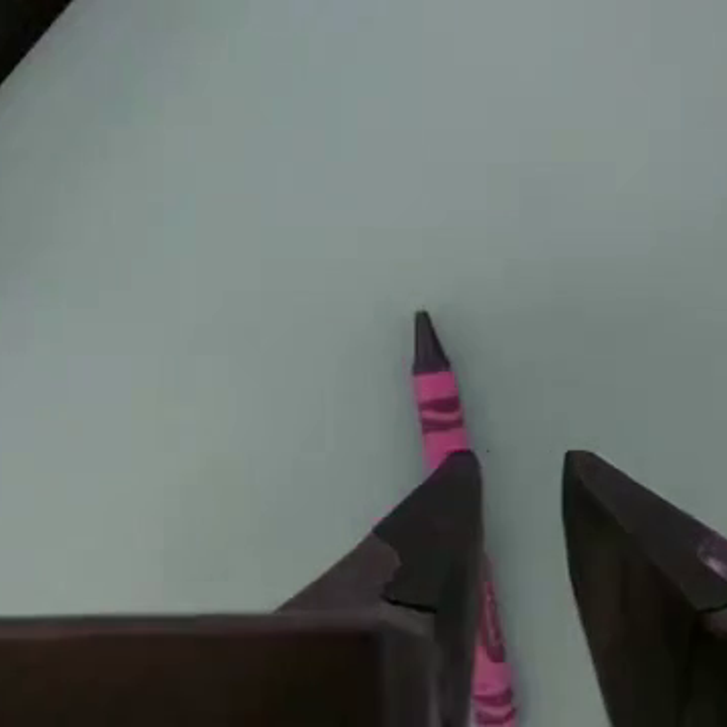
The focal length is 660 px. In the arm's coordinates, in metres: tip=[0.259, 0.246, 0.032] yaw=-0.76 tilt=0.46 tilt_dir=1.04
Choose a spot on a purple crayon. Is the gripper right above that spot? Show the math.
Purple crayon: pixel (435, 376)
Spot straight below the gripper: (524, 470)
Error right in the picture ≈ -0.019 m
Error up in the picture ≈ 0.020 m
Picture right, in the arm's axes = (cos(yaw), sin(yaw)) = (cos(-0.76), sin(-0.76)) = (0.725, -0.689)
Picture up, in the arm's axes = (-sin(yaw), cos(yaw)) = (0.689, 0.725)
Move = error right * picture right + error up * picture up = -0.019 * (0.725, -0.689) + 0.020 * (0.689, 0.725) = (0.000, 0.028) m
New position = tip + move = (0.259, 0.246) + (0.000, 0.028) = (0.259, 0.274) m
Distance to move = sqrt(0.000^2 + 0.028^2) = 0.028 m
Lined up (within 0.02 m)? 0.028 >= 0.02, so no
